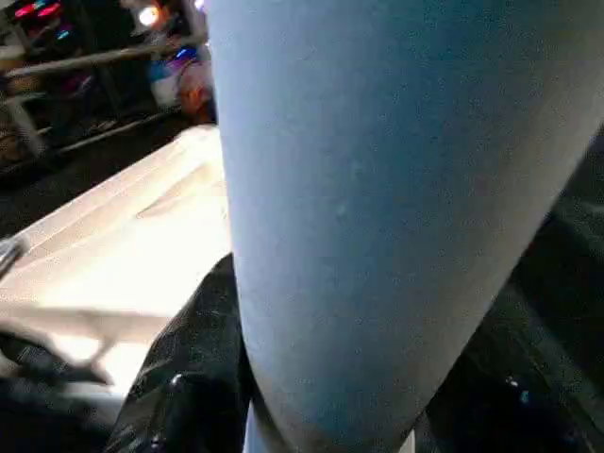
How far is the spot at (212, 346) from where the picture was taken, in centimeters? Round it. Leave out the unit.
7
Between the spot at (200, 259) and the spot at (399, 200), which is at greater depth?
spot at (200, 259)
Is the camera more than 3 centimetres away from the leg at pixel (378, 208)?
yes
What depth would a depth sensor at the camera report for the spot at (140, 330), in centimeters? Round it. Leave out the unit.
23
